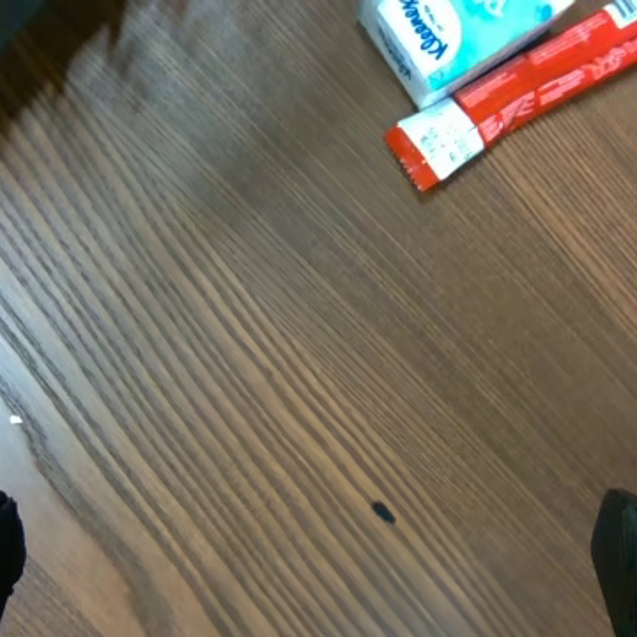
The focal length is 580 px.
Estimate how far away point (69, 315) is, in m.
0.253
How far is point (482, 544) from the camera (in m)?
0.261
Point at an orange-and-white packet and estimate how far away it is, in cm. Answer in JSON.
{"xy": [443, 135], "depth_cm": 25.2}
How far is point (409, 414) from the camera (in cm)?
26.0
